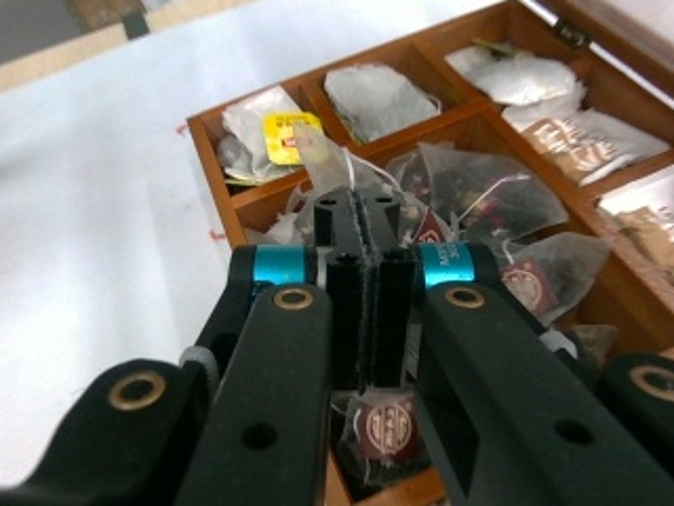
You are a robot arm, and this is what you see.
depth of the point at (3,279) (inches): 10
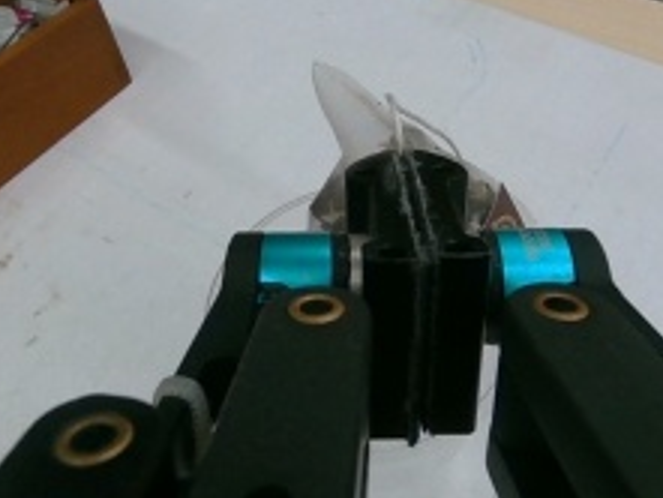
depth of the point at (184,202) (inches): 11
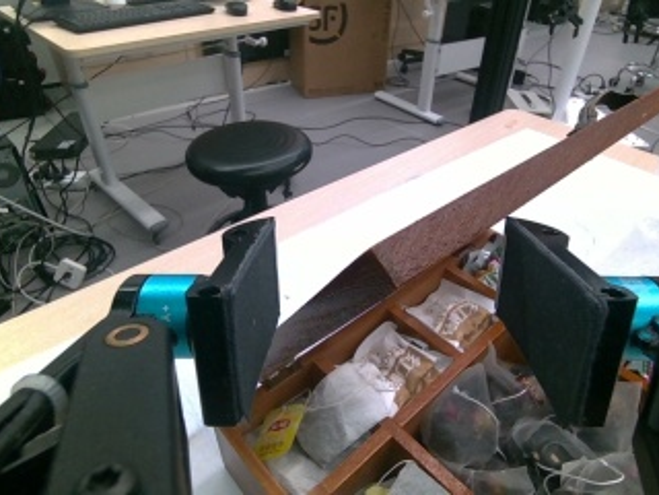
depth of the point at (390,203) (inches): 19
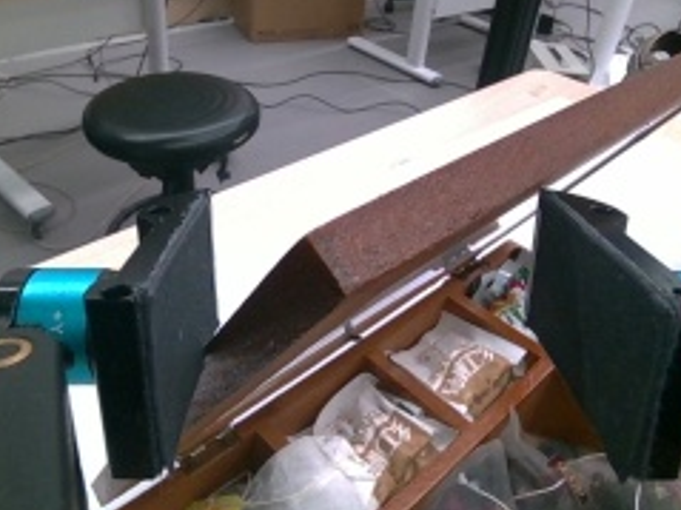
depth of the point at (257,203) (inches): 19
